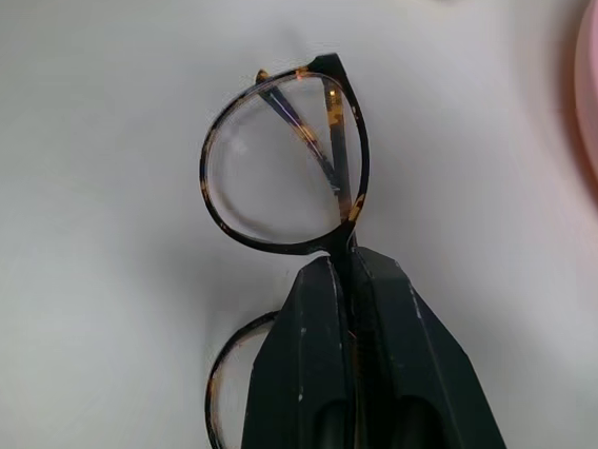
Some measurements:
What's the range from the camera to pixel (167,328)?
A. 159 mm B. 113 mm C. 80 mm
B
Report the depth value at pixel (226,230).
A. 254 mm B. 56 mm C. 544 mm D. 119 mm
D
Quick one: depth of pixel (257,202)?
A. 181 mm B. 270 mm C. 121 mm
C
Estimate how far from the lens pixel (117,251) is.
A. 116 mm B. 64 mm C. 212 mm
A
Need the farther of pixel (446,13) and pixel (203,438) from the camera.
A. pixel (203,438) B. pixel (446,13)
B
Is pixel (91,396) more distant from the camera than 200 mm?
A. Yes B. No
B
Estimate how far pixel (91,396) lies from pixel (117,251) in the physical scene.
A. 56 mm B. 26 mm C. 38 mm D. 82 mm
C
